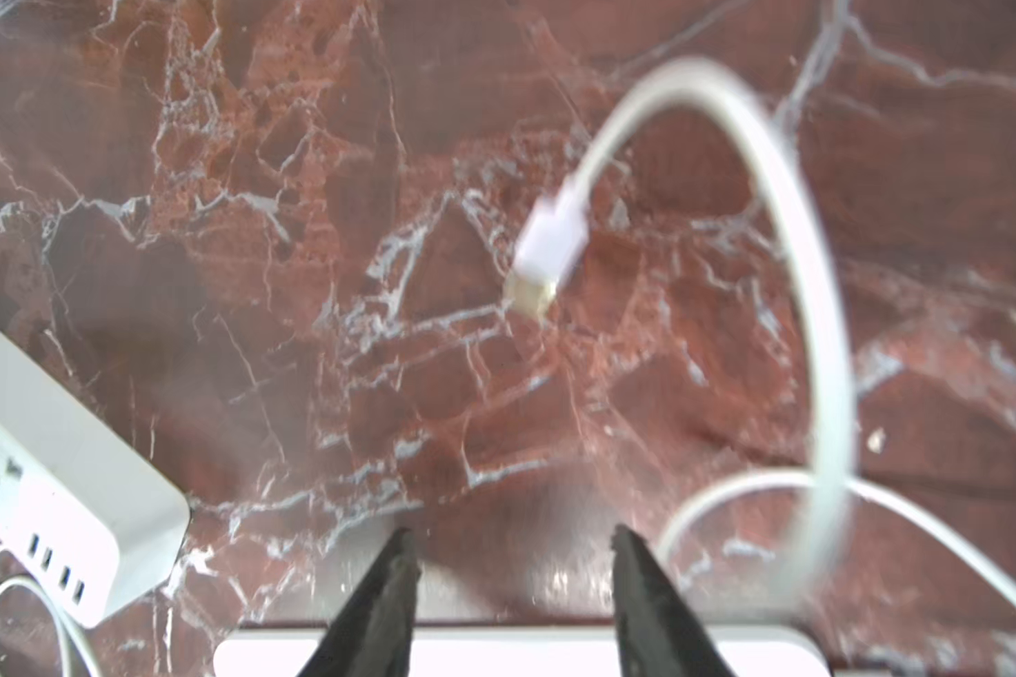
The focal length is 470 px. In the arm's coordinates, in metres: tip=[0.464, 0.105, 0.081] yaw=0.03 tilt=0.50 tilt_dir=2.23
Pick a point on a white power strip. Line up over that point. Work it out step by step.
White power strip: pixel (82, 509)
Spot straight below the gripper: (575, 429)
Error right in the picture ~ -0.200 m
Error up in the picture ~ -0.044 m
Picture right, in the arm's axes = (cos(yaw), sin(yaw)) = (cos(0.03), sin(0.03)) = (1.000, 0.030)
Picture up, in the arm's axes = (-sin(yaw), cos(yaw)) = (-0.030, 1.000)
Move = error right * picture right + error up * picture up = -0.200 * (1.000, 0.030) + (-0.044) * (-0.030, 1.000) = (-0.199, -0.050) m
Target = tip + move = (0.464, 0.105) + (-0.199, -0.050) = (0.265, 0.055) m
Length of the move = sqrt((-0.199)**2 + (-0.050)**2) = 0.205 m
Lined up before moving (within 0.02 m)? 0.205 >= 0.02, so no
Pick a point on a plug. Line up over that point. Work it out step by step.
Plug: pixel (551, 241)
Spot straight below the gripper: (575, 429)
Error right in the picture ~ -0.008 m
Error up in the picture ~ 0.060 m
Picture right, in the arm's axes = (cos(yaw), sin(yaw)) = (cos(0.03), sin(0.03)) = (1.000, 0.030)
Picture up, in the arm's axes = (-sin(yaw), cos(yaw)) = (-0.030, 1.000)
Move = error right * picture right + error up * picture up = -0.008 * (1.000, 0.030) + 0.060 * (-0.030, 1.000) = (-0.010, 0.060) m
Target = tip + move = (0.464, 0.105) + (-0.010, 0.060) = (0.454, 0.165) m
Length of the move = sqrt((-0.010)**2 + 0.060**2) = 0.061 m
Lined up before moving (within 0.02 m)? 0.061 >= 0.02, so no
